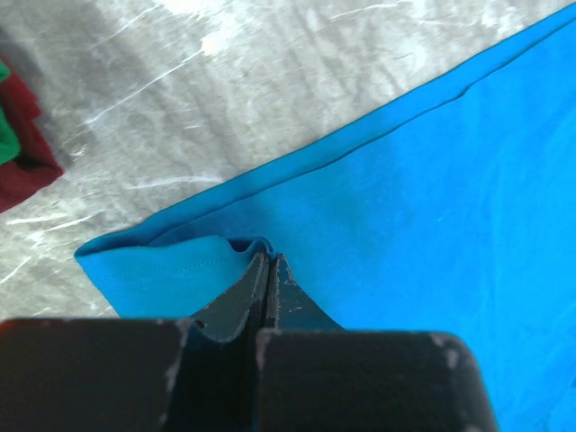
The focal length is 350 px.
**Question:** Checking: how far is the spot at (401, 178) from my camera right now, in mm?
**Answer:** Approximately 213 millimeters.

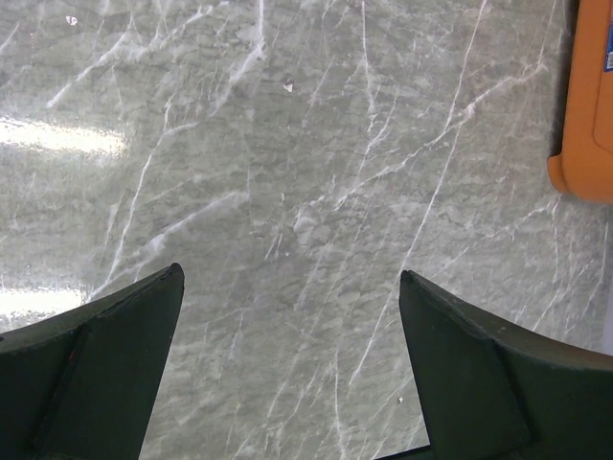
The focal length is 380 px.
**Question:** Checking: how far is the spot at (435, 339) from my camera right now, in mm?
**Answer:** Approximately 110 millimeters.

